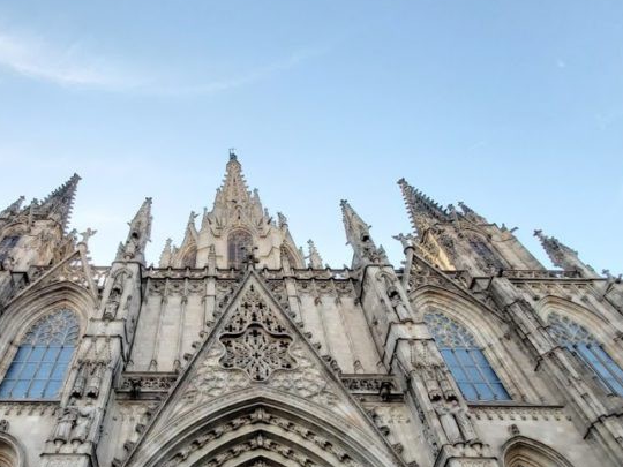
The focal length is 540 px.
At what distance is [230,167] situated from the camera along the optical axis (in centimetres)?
3390

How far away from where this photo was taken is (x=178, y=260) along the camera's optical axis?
23382 mm

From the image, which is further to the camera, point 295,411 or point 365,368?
point 365,368

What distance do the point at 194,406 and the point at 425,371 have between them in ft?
19.2

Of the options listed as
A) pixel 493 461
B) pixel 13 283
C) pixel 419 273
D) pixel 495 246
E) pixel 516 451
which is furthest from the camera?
pixel 495 246

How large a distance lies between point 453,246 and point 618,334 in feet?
27.9

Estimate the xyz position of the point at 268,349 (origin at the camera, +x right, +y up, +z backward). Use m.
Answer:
(-1.26, -3.30, -14.81)

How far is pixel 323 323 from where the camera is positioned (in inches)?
697

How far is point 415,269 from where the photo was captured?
21069 mm

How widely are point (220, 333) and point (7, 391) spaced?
21.0 feet

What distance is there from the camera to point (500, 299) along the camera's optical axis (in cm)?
1943

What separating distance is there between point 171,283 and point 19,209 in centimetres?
1226

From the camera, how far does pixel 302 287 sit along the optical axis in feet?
63.4

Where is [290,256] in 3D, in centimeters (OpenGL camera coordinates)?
(-107, -114, -2407)

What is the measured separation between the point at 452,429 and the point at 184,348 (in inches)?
311

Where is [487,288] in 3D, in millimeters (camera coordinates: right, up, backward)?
(6081, -2129, -20364)

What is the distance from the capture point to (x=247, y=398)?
12949 millimetres

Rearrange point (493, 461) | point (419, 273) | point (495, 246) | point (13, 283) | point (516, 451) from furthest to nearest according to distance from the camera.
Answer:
point (495, 246), point (419, 273), point (13, 283), point (516, 451), point (493, 461)

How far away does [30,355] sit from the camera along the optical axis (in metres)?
15.6

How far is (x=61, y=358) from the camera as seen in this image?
15637mm

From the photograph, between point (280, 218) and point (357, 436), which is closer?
point (357, 436)

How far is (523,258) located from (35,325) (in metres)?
19.8

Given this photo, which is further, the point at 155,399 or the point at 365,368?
the point at 365,368
